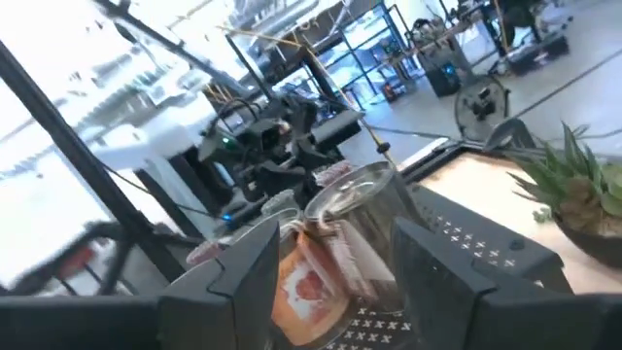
The arm's lateral step to align the jaws with the small green potted plant located at (575,184) is 244 millimeters right.
Along where the gripper points, the separation between its tips and the small green potted plant located at (575,184) is 179 millimeters.
